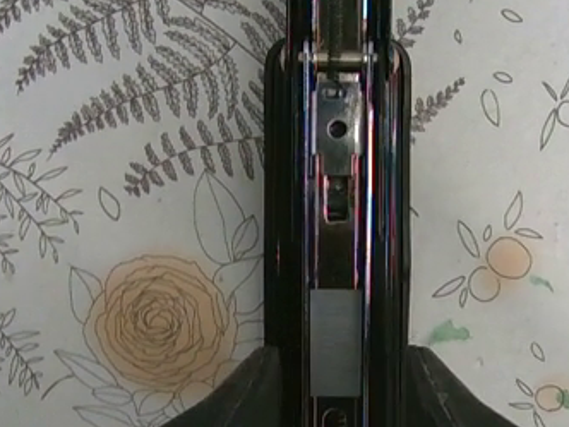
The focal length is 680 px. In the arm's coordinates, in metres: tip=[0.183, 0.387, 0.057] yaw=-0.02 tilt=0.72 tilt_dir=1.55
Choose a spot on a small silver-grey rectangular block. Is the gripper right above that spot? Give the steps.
Small silver-grey rectangular block: pixel (335, 307)
Spot straight below the gripper: (342, 350)
Offset right in the picture ≈ -0.002 m
Offset up in the picture ≈ 0.010 m
Picture right, in the arm's axes = (cos(yaw), sin(yaw)) = (cos(-0.02), sin(-0.02)) = (1.000, -0.020)
Picture up, in the arm's axes = (-sin(yaw), cos(yaw)) = (0.020, 1.000)
Move = offset right · picture right + offset up · picture up = -0.002 · (1.000, -0.020) + 0.010 · (0.020, 1.000) = (-0.002, 0.010) m
New position = tip + move = (0.183, 0.387) + (-0.002, 0.010) = (0.181, 0.397) m
Length of the move = √((-0.002)² + 0.010²) = 0.010 m
Lined up (within 0.02 m)? 0.010 < 0.02, so yes
